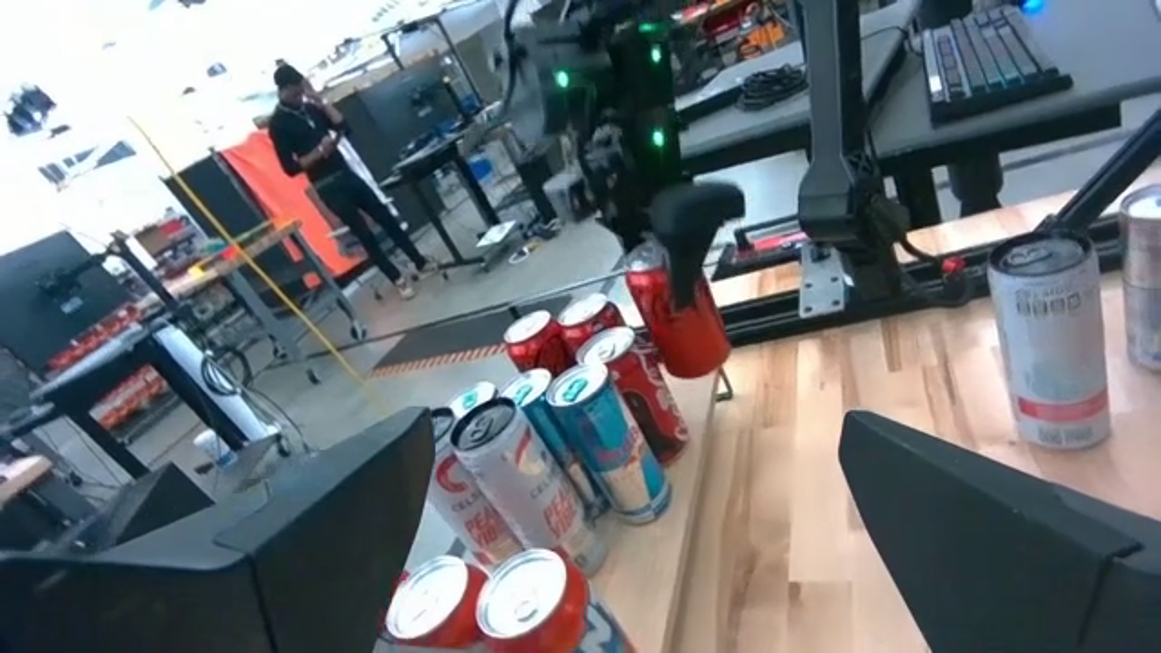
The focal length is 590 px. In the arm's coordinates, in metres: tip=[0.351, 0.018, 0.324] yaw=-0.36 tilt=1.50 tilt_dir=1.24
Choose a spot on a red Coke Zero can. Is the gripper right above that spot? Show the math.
Red Coke Zero can: pixel (639, 380)
Spot straight below the gripper: below the image
Gap right in the image ≈ -0.040 m
Gap up in the image ≈ 0.337 m
Image right, in the arm's axes = (cos(yaw), sin(yaw)) = (cos(-0.36), sin(-0.36)) = (0.936, -0.352)
Image up, in the arm's axes = (-sin(yaw), cos(yaw)) = (0.352, 0.936)
Move = gap right × image right + gap up × image up = -0.040 × (0.936, -0.352) + 0.337 × (0.352, 0.936) = (0.081, 0.330) m
New position = tip + move = (0.351, 0.018) + (0.081, 0.330) = (0.432, 0.348) m
Length of the move = √(0.081² + 0.330²) = 0.340 m
Lined up (within 0.02 m)? 0.340 ≥ 0.02, so no
